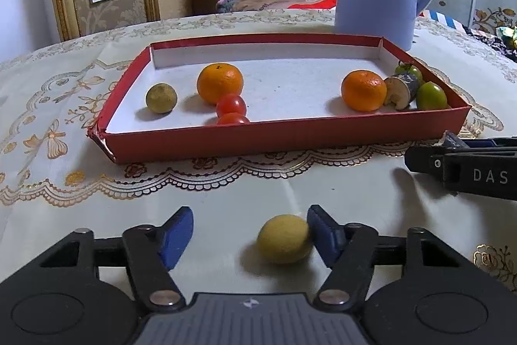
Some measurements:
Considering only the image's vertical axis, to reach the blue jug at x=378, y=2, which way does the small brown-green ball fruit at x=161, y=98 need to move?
up
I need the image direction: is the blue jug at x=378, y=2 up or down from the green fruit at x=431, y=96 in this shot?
up
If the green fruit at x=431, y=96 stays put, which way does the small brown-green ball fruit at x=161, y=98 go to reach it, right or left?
right
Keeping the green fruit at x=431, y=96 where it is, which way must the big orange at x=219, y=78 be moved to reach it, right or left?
right
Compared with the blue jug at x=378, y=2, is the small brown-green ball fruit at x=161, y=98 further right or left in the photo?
left
